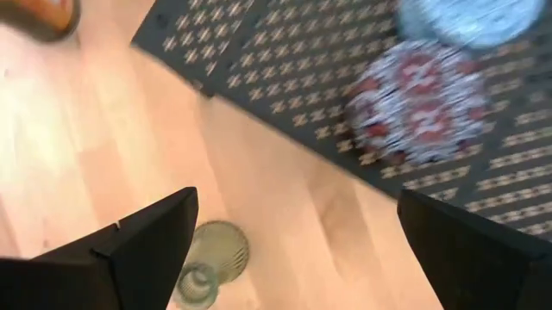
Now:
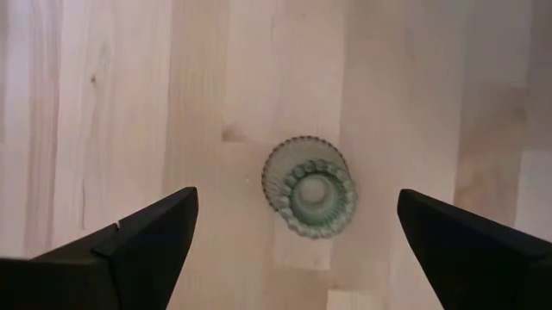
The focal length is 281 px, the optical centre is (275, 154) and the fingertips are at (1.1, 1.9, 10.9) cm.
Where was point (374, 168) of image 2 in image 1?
[260, 225]
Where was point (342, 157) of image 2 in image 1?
[237, 228]
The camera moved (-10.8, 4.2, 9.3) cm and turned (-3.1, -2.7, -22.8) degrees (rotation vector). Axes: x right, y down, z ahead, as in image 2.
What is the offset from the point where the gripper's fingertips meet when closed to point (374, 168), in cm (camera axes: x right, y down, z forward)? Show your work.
Same point in image 1: (260, 225)
Lens distortion: small
Without the rotation = (260, 225) rotated by (3.1, 2.7, 22.8) degrees = (250, 201)
Disparity in x = 250 - 374 = -124 px
Pixels from centre = 250 - 275 = -25 px
Depth = (focal length * move right - pixels from centre * move ahead) / disparity = (281 * (-10.8) - (-25) * 9.3) / (-124) = (-3034.8 - (-232.5)) / (-124) = -2802.3 / (-124) = 22.6 cm
Right of the camera = (x - centre x) * depth / focal length = (374 - 275) * 22.6 / 281 = 8.0 cm
Down from the camera = (y - centre y) * depth / focal length = (168 - 154) * 22.6 / 281 = 1.1 cm
Offset = (right, down, depth) - fingertips = (8.0, 1.1, 22.6) - (1.1, 1.9, 10.9) = (6.9, -0.8, 11.7) cm
Is that point where the fingertips would close? no
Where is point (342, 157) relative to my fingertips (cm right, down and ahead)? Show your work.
Same point in image 1: (237, 228)
Lens distortion: small
Without the rotation = (237, 228) rotated by (3.1, 2.7, 22.8) degrees = (228, 194)
Disparity in x = 228 - 342 = -114 px
Pixels from centre = 228 - 275 = -47 px
Depth = (focal length * move right - pixels from centre * move ahead) / disparity = (281 * (-10.8) - (-47) * 9.3) / (-114) = (-3034.8 - (-437.1)) / (-114) = -2597.7 / (-114) = 22.8 cm
Right of the camera = (x - centre x) * depth / focal length = (342 - 275) * 22.8 / 281 = 5.4 cm
Down from the camera = (y - centre y) * depth / focal length = (157 - 154) * 22.8 / 281 = 0.2 cm
Offset = (right, down, depth) - fingertips = (5.4, 0.2, 22.8) - (1.1, 1.9, 10.9) = (4.3, -1.7, 11.9) cm
Is that point where the fingertips would close? no
